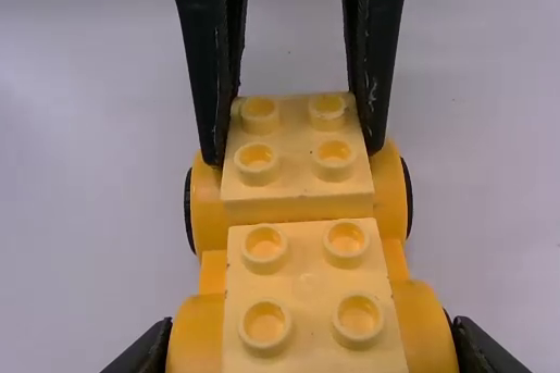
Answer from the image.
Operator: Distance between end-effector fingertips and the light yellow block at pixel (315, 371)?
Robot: 2.0 cm
